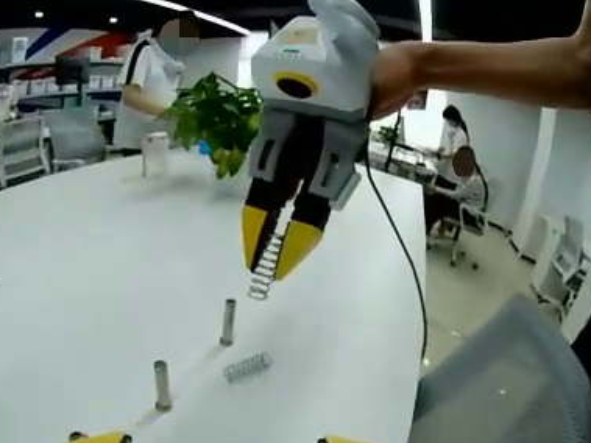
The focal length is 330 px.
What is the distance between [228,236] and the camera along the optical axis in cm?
63.7

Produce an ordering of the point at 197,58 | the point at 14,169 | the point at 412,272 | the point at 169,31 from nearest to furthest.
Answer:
1. the point at 412,272
2. the point at 169,31
3. the point at 14,169
4. the point at 197,58

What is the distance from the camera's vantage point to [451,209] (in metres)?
2.90

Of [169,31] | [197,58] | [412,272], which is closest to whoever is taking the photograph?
[412,272]

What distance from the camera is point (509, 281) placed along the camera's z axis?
9.642ft

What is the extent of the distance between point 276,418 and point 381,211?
85.6 cm

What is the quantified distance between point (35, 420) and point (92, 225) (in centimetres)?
47.7

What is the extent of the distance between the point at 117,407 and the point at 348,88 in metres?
0.32

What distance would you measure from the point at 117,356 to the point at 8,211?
647 millimetres

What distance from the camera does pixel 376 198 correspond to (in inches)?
47.19

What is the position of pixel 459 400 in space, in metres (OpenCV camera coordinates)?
(0.194, 0.182, 0.298)

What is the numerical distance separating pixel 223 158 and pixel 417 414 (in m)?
0.69

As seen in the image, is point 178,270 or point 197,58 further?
point 197,58

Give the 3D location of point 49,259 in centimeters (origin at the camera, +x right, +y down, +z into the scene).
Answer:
(-40.5, 4.6, 43.6)

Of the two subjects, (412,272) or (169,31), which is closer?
(412,272)

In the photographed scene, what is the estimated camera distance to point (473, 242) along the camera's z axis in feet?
12.77

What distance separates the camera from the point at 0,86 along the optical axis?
110.81 inches

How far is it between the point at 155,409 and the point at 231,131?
0.67 meters

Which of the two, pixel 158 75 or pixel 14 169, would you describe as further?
pixel 14 169

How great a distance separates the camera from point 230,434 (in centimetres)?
23.8

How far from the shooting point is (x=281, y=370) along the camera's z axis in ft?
1.08

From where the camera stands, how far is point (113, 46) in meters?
5.08

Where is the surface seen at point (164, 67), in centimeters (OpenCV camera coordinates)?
(-59.6, -79.7, 143.2)
